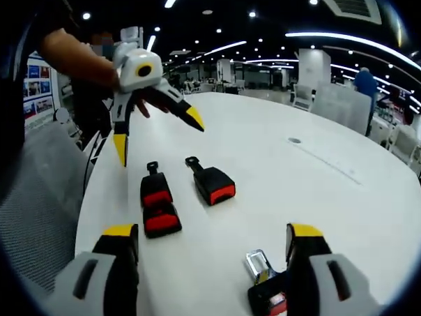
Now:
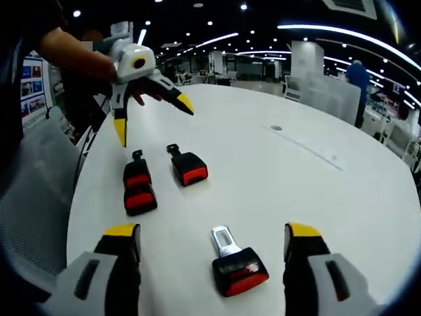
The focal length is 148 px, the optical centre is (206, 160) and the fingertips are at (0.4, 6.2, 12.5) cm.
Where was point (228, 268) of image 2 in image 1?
[265, 293]
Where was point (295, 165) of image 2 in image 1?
[318, 181]
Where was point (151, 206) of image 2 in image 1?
[175, 228]
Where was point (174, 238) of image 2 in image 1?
[203, 263]
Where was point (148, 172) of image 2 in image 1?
[168, 189]
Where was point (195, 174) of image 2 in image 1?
[223, 192]
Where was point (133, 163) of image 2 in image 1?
[149, 177]
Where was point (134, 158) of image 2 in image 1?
[150, 171]
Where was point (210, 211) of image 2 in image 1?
[240, 233]
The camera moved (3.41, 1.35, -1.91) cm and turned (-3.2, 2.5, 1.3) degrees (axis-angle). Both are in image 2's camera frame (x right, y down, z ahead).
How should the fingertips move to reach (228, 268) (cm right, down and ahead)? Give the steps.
Match in image 1: (265, 293)
Lens distortion: too large to triangulate
Depth ~ 10.9 cm
Right of the camera ~ 2.0 cm
Down from the camera ~ 10.1 cm
Offset = (right, down, depth) - fingertips = (2.0, 10.1, 10.9) - (0.4, 6.2, 12.5) = (1.6, 3.9, -1.6) cm
Between the fingers? no
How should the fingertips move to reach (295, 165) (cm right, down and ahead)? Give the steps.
Match in image 1: (318, 181)
Lens distortion: too large to triangulate
Depth ~ 27.7 cm
Right of the camera ~ 19.3 cm
Down from the camera ~ 1.1 cm
Offset = (right, down, depth) - fingertips = (19.3, 1.1, 27.7) - (0.4, 6.2, 12.5) = (18.9, -5.1, 15.2) cm
Between the fingers? no
